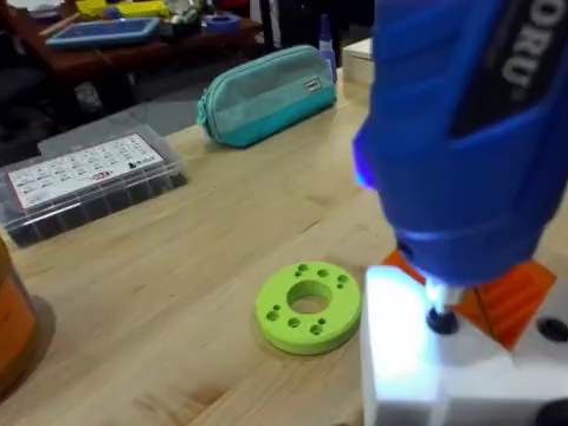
Prompt: Judging by the image, how wide do you think the teal pouch is?
Response: 10.0 cm

